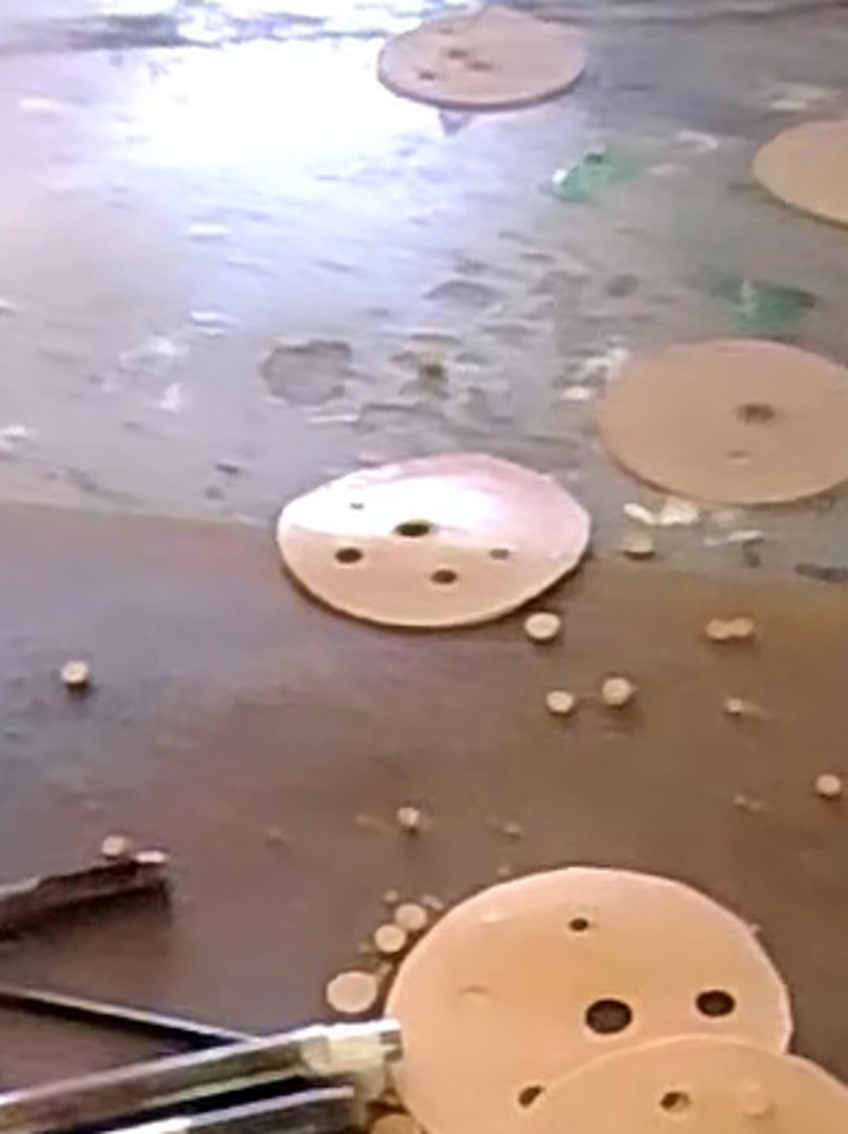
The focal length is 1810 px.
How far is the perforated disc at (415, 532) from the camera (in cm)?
65.2
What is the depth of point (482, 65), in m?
0.935
